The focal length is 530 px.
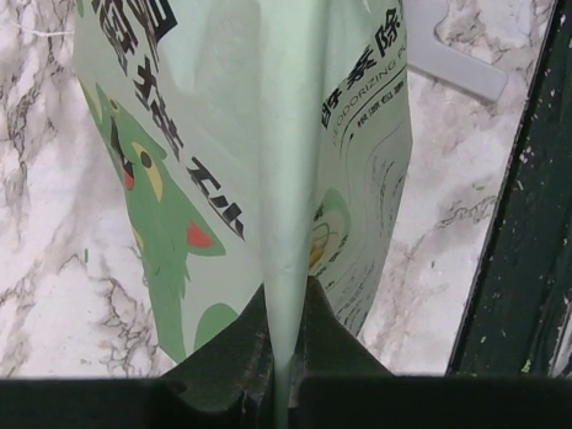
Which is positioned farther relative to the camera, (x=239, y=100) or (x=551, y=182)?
(x=551, y=182)

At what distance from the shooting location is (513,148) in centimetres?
33.9

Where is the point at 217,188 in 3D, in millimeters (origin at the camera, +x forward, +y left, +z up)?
(145, 18, 7)

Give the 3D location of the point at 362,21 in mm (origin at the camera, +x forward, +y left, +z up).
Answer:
(99, -14, 36)

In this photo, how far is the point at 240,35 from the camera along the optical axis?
104mm

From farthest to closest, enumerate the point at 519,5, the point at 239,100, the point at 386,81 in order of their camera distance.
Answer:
the point at 519,5, the point at 386,81, the point at 239,100

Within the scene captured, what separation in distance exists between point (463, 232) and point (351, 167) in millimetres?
206

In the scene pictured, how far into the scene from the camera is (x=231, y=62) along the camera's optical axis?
0.364 ft

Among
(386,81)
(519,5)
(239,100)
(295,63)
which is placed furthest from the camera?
(519,5)

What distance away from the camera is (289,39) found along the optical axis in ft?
0.300

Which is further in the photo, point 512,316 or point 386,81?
point 512,316

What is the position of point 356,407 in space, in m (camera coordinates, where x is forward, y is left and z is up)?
(0.033, -0.004, -0.012)

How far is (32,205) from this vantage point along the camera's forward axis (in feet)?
1.133

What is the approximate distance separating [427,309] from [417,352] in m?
0.029

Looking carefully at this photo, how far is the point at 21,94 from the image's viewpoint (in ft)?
1.128

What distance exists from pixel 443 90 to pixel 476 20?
0.164ft

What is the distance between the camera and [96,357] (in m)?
0.347

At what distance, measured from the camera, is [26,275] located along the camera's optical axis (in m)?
0.346

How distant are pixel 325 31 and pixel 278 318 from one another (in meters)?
0.055

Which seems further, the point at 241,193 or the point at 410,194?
the point at 410,194

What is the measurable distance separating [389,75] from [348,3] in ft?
0.210

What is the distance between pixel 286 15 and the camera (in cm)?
9.1

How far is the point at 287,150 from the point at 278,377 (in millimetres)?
40
